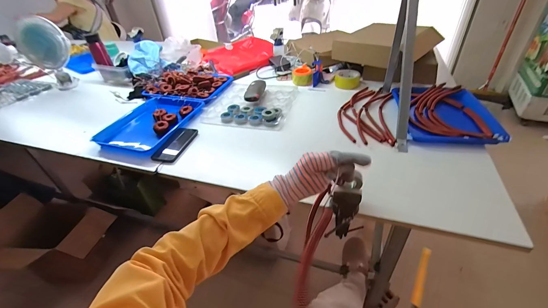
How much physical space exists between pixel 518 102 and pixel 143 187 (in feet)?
8.721

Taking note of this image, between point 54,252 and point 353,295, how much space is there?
1208 millimetres

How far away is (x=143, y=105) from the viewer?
3.281 ft

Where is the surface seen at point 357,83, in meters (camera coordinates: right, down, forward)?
(0.333, -0.282, 1.017)

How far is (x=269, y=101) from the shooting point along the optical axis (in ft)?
3.203

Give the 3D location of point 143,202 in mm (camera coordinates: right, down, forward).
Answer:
(-728, 271, 1430)

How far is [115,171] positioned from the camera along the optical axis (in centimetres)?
146.7

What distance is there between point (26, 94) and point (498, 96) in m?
3.230

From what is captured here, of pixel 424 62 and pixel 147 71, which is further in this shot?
pixel 147 71

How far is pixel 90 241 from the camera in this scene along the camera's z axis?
3.780ft

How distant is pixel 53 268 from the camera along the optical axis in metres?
1.101

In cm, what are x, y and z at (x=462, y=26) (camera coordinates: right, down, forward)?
(160.4, -109.2, 217.9)

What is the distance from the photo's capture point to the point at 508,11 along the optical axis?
6.339ft

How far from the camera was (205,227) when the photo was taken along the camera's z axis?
0.348 meters

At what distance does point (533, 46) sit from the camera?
1.812 m

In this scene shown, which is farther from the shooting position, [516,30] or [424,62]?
[516,30]

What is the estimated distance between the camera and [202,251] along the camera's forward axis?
1.108 ft

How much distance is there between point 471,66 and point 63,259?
10.268 ft

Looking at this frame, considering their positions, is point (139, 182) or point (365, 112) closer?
point (365, 112)

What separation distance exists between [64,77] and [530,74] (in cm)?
292.2

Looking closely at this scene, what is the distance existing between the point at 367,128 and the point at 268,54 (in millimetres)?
775

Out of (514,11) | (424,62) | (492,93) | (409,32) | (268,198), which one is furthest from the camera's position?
(492,93)

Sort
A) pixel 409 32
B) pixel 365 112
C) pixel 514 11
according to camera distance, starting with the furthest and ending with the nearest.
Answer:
pixel 514 11
pixel 365 112
pixel 409 32
